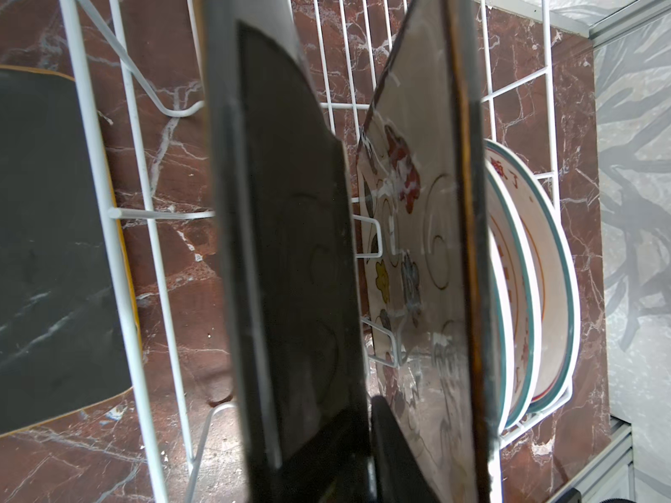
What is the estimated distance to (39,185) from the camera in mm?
187

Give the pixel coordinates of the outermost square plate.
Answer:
[289, 262]

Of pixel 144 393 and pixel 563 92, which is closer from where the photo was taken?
pixel 144 393

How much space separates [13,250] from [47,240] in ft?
0.056

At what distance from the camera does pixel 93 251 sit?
0.652ft

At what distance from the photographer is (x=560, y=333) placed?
14.3 cm

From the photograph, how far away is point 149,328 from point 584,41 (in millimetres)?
739

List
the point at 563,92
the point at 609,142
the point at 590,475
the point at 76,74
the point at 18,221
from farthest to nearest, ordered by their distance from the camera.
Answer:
the point at 609,142 > the point at 590,475 > the point at 563,92 > the point at 18,221 > the point at 76,74

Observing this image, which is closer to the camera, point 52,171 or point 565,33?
point 52,171

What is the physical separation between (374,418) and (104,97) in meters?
0.265

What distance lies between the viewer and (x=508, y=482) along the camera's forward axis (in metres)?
0.410

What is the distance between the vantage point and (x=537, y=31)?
41.8cm

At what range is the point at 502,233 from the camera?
0.131 metres

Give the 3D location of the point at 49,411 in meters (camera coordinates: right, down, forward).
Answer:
(-0.184, 0.096, 0.186)

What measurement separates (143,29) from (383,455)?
0.972 feet

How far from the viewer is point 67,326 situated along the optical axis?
193 mm

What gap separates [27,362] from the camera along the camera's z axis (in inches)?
7.28

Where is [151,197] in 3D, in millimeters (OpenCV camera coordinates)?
(-141, -39, 221)
